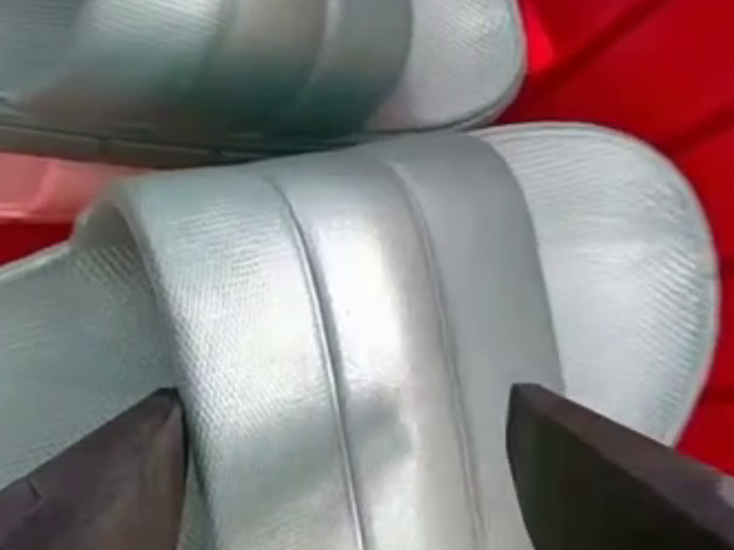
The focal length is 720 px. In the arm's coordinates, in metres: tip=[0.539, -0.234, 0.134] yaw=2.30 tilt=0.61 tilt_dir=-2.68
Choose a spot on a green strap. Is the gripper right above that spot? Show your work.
Green strap: at (386, 335)
Spot straight below the gripper: (346, 417)
Offset right in the image ≈ 0.006 m
Offset up in the image ≈ 0.013 m
Image right, in the arm's axes = (cos(yaw), sin(yaw)) = (cos(2.30), sin(2.30)) = (-0.666, 0.746)
Image up, in the arm's axes = (-sin(yaw), cos(yaw)) = (-0.746, -0.666)
Move = offset right × image right + offset up × image up = 0.006 × (-0.666, 0.746) + 0.013 × (-0.746, -0.666) = (-0.014, -0.004) m
Goal = tip + move = (0.539, -0.234) + (-0.014, -0.004) = (0.525, -0.238) m
Length of the move = √((-0.014)² + (-0.004)²) = 0.015 m
Lined up (within 0.02 m)? 0.015 < 0.02, so yes
